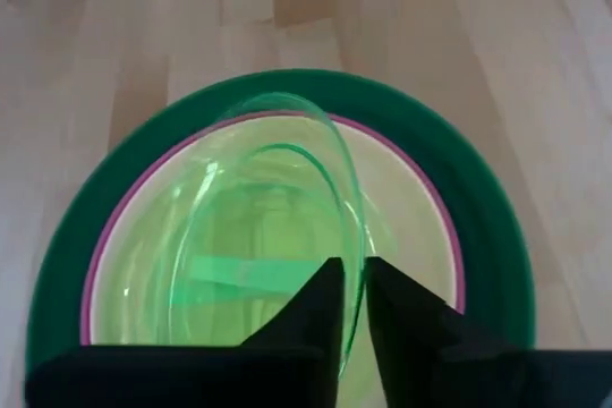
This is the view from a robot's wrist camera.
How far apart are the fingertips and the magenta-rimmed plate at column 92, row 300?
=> 15.2 centimetres
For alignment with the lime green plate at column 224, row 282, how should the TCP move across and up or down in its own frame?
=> left 6.0 centimetres, down 4.8 centimetres
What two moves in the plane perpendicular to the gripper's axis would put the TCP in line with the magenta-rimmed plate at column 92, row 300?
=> left 12.7 centimetres, down 5.4 centimetres
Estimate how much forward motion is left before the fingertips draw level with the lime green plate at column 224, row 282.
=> 7.2 centimetres
